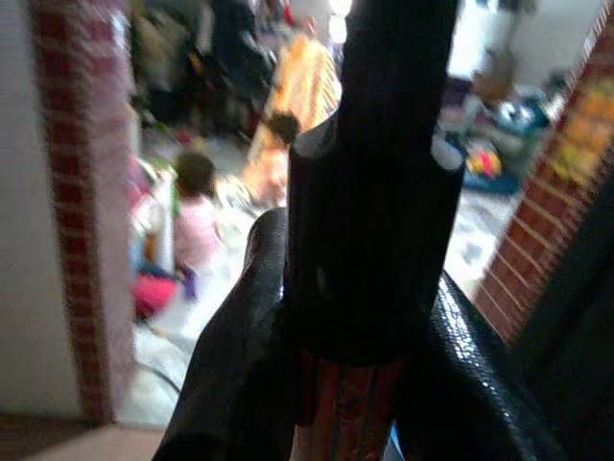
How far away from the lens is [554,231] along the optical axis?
82.4 centimetres

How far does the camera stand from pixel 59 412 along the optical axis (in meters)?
0.91

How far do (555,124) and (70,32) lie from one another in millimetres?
940

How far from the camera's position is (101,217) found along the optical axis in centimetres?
68.4

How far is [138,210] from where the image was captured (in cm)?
103.5

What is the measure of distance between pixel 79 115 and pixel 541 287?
93.9 cm

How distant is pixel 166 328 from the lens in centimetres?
121.6

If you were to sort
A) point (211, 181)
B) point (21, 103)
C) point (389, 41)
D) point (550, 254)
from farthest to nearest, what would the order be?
point (211, 181), point (550, 254), point (21, 103), point (389, 41)

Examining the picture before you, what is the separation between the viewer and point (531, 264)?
0.88 m

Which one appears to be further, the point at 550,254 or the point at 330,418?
the point at 550,254

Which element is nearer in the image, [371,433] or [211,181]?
[371,433]

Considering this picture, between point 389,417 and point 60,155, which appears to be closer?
point 389,417

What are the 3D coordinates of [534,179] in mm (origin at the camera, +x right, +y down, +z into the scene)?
(523, -123, 906)

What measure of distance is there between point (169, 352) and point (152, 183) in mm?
500

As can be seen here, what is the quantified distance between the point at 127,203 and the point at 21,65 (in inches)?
12.86

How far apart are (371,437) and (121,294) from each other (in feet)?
2.98

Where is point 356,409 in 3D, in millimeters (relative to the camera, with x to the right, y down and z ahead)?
(8, 30, 66)

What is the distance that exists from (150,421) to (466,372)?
42.29 inches

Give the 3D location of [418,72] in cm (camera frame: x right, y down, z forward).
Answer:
(1.5, -2.2, 5.5)

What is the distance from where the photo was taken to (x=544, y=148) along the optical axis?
35.31 inches

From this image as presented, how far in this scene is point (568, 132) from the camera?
0.82 metres

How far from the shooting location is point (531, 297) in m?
0.87

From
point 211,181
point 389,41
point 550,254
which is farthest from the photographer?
point 211,181
